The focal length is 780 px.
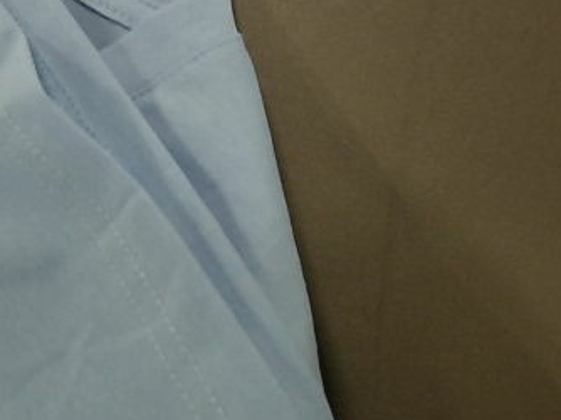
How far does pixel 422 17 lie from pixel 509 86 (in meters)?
0.029

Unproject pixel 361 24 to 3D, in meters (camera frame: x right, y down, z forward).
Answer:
(0.021, -0.049, 0.206)

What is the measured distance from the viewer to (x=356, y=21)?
207 mm

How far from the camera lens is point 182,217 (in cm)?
19.1

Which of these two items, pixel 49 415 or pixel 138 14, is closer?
pixel 49 415

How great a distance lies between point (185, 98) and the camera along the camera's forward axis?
0.206 m

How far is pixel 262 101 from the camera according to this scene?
206 mm

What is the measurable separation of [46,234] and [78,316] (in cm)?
2.3

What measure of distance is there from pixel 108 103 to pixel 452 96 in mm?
89

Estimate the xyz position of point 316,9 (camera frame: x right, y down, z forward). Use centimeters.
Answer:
(1.0, -5.4, 20.8)

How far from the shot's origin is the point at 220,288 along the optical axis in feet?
0.607

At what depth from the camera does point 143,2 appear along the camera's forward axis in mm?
213

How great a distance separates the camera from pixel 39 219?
0.197m

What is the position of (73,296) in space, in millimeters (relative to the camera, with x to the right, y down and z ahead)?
(-52, 22, 193)

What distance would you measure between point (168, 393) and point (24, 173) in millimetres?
70

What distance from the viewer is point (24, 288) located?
19.6 cm

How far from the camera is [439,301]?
0.195m

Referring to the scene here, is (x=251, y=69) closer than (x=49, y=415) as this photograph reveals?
No

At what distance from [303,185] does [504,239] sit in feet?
0.168

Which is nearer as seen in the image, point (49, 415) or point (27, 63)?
point (49, 415)
